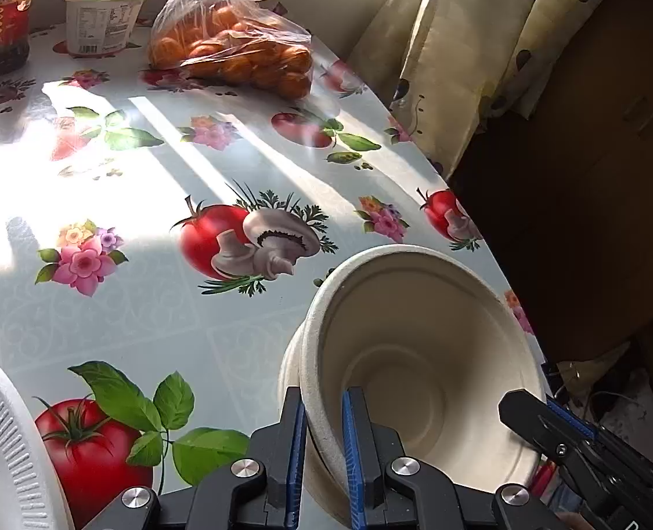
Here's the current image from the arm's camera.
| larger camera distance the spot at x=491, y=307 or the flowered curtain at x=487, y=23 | the flowered curtain at x=487, y=23 |
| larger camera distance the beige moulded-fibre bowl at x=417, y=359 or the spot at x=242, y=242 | the spot at x=242, y=242 |
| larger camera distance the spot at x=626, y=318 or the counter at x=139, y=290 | the spot at x=626, y=318 |
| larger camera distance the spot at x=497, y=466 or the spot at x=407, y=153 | the spot at x=407, y=153 |
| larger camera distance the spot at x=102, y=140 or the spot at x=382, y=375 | the spot at x=102, y=140 |
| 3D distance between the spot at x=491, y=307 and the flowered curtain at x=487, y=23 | 51.9 cm |
